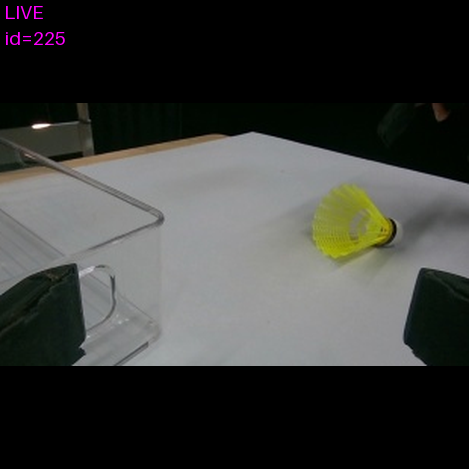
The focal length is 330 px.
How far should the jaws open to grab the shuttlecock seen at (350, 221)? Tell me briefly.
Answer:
6.2cm wide.
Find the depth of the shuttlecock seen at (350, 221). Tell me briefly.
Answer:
Close to 29.3cm.
